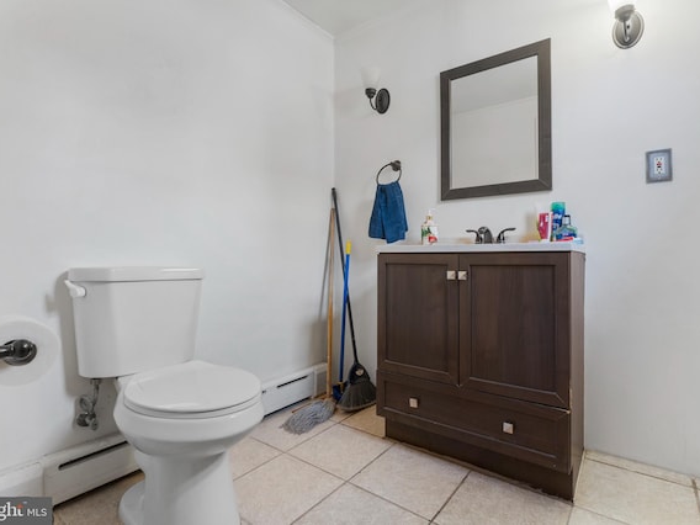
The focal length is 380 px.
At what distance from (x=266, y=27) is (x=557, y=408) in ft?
7.42

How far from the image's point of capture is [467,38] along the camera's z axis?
6.28 feet

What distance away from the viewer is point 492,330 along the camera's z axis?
143 cm

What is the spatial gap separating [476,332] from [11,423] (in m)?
1.64

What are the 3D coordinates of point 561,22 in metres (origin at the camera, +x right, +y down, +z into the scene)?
(0.94, -1.07, 1.65)

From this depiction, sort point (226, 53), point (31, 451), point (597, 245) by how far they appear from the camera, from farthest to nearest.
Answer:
point (226, 53), point (597, 245), point (31, 451)

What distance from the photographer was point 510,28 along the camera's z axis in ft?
5.84

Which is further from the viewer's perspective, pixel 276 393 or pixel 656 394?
pixel 276 393

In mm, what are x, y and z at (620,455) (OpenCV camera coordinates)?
(1130, 805, 1538)

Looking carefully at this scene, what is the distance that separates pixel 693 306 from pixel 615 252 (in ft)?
1.06

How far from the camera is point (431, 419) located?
62.4 inches

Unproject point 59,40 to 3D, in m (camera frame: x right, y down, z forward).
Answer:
(-1.02, -0.78, 1.35)

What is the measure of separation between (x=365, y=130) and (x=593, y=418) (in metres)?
1.91

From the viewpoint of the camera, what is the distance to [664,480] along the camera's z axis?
4.55 feet

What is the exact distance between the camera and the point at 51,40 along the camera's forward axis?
134 cm

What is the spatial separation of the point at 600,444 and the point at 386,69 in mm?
2191

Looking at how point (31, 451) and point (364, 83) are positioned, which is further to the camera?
point (364, 83)

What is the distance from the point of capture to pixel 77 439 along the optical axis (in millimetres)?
1408

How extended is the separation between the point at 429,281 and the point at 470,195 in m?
0.59

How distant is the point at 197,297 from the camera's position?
1570mm

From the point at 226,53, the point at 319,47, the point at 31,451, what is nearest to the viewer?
the point at 31,451

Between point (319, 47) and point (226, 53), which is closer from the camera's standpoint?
point (226, 53)

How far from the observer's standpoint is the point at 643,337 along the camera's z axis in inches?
58.6
